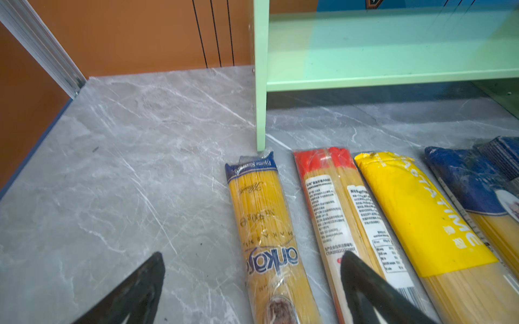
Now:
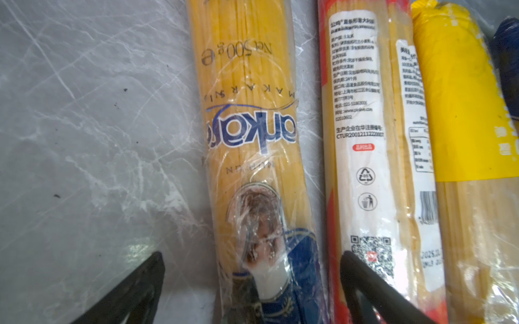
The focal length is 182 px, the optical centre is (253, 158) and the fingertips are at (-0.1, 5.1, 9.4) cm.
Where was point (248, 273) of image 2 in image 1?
out of view
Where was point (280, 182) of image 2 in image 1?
[291, 293]
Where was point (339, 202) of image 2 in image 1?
[340, 304]
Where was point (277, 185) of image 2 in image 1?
[290, 296]
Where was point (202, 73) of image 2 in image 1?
[241, 231]
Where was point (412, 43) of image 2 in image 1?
[359, 183]
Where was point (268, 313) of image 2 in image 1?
out of view
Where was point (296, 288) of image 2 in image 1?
out of view
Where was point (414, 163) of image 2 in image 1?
[383, 266]
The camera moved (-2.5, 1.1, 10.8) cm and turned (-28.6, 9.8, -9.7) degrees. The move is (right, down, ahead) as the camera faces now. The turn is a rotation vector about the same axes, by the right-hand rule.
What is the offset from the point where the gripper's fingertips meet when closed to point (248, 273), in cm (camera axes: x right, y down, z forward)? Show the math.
Match in image 1: out of view, so can't triangulate
Estimated depth ≈ 9.4 cm
Right of the camera ≈ -0.2 cm
Down from the camera ≈ 5.6 cm
From the fingertips = (right, down, depth) − fingertips = (-0.2, 5.6, 9.4) − (-0.1, 5.1, 9.4) = (-0.1, 0.5, 0.0) cm
Between the fingers? yes
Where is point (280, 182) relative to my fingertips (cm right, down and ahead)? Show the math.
Match in image 1: (291, 293)
Lens distortion: small, but non-square pixels can throw off triangulation
Estimated depth ≈ 10.3 cm
Right of the camera ≈ 1.5 cm
Down from the camera ≈ 1.2 cm
From the fingertips = (right, down, depth) − fingertips = (1.5, 1.2, 10.3) − (-0.1, 5.1, 9.4) = (1.6, -3.9, 0.9) cm
Between the fingers? no
